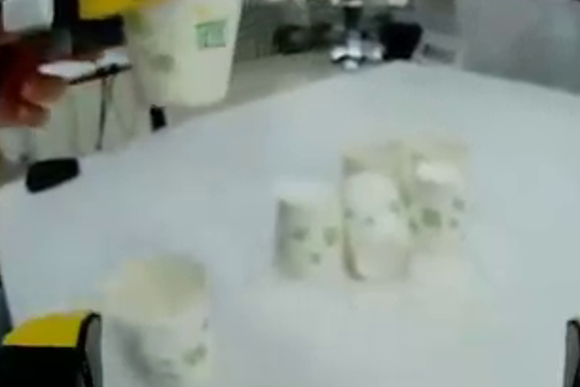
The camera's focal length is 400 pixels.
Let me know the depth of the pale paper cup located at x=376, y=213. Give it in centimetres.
34.5 centimetres
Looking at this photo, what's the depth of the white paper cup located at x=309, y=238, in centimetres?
32.6 centimetres
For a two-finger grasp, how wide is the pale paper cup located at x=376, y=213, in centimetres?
5.5 centimetres
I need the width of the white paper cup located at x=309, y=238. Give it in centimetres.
5.6 centimetres
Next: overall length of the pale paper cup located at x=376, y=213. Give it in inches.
4.0 inches
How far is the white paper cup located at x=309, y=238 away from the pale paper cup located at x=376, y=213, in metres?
0.062 metres
